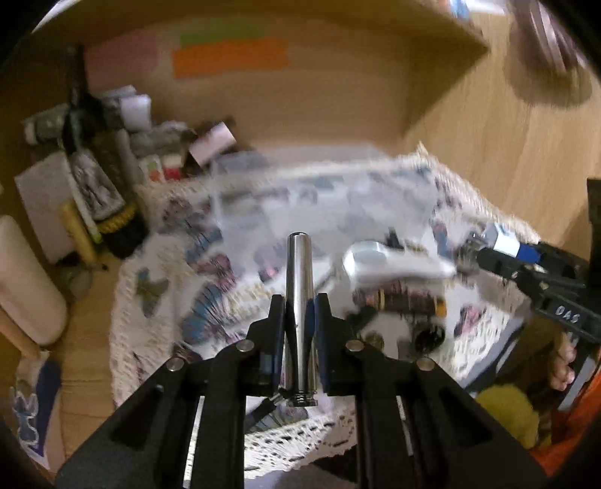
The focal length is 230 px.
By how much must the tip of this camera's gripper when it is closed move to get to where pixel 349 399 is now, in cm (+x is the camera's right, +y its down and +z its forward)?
(3.7, 8.2, 1.0)

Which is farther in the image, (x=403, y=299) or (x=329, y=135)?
(x=329, y=135)

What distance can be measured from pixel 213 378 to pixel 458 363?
0.207 metres

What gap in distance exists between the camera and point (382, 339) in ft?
0.595

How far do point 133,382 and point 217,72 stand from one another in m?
0.445

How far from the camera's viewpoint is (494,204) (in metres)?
0.325

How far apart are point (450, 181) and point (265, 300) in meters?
0.449

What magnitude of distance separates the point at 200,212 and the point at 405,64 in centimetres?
55.2

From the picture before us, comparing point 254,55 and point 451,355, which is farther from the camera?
point 254,55

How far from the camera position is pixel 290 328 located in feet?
0.352

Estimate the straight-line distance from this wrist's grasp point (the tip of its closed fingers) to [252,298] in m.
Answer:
0.093

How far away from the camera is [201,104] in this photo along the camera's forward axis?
12.86 inches

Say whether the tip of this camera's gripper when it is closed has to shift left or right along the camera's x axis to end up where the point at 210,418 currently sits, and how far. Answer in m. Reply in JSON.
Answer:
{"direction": "left", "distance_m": 0.023}

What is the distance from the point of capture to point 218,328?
18.4 cm

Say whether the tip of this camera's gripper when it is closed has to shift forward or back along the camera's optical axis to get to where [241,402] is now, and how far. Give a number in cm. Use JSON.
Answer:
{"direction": "back", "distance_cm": 7.8}

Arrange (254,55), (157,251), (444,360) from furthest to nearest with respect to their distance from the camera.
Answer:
(254,55) → (157,251) → (444,360)

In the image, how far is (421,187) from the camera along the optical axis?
0.420 metres

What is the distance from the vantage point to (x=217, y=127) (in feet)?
1.027

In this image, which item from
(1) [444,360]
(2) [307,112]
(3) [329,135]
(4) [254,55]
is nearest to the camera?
(1) [444,360]

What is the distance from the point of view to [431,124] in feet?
1.366

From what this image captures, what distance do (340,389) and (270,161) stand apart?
311mm

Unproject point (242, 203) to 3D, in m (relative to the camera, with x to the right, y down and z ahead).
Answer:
(-0.088, -0.059, 0.335)

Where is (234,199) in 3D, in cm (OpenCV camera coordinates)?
(-10.2, -6.7, 34.1)

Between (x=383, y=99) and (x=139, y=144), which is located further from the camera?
(x=383, y=99)

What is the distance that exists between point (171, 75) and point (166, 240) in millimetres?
286

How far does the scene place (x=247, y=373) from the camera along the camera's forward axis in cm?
6.7

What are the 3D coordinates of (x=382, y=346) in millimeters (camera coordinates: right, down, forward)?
(70, 89, 176)
